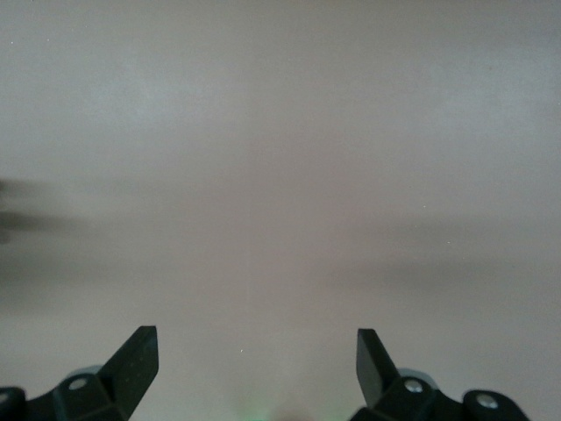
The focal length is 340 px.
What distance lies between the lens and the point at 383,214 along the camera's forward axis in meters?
0.584

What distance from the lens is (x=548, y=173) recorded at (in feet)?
1.851

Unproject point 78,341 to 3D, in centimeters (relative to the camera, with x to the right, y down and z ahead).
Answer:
(-39.1, 24.8, 64.3)

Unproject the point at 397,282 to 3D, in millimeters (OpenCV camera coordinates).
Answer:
(206, 127, 607)

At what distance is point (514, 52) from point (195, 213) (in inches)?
22.79

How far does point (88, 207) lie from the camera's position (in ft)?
1.944

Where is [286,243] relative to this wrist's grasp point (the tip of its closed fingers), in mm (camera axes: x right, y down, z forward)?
(17, -4, 434)

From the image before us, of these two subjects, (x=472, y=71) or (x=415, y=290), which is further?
(x=415, y=290)

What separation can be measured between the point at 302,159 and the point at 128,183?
30.3 centimetres

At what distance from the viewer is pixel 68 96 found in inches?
21.93

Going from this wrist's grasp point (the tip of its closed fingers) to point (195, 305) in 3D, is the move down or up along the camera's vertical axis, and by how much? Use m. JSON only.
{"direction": "down", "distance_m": 0.113}

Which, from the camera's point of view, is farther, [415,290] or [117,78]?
[415,290]

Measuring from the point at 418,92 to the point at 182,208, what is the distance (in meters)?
0.438

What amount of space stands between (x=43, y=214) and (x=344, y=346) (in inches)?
23.44

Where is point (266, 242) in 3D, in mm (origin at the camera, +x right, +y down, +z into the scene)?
(-28, 54, 598)

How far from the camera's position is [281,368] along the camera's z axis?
646 mm

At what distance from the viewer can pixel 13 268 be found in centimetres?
61.7

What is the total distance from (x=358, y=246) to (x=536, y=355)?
0.399 meters

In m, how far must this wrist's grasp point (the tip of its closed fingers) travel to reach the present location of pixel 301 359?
0.527

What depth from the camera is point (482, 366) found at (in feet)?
2.081

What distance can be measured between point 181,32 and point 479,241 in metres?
0.610

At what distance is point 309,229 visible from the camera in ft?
1.942

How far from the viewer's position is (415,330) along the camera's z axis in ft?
2.046

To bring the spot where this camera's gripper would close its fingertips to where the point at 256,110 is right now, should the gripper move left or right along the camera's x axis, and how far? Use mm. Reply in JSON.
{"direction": "left", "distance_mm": 32}
